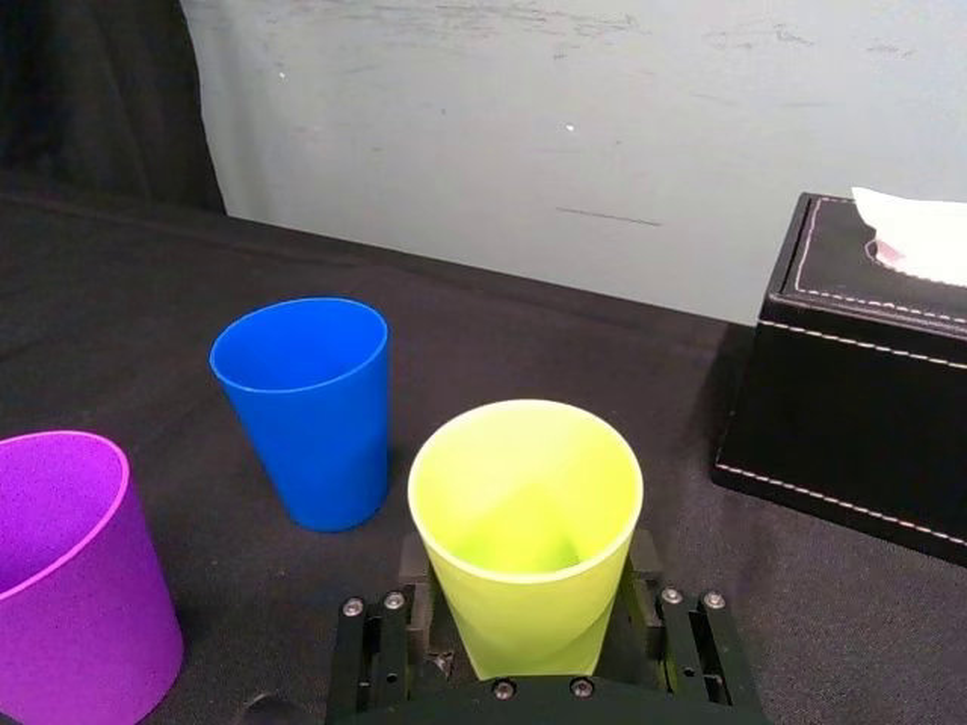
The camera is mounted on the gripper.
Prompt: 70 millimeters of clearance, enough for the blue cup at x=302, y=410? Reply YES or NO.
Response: YES

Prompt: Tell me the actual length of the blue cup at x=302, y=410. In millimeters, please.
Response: about 91 millimeters

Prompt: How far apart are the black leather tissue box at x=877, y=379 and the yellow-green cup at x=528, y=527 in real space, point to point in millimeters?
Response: about 135 millimeters

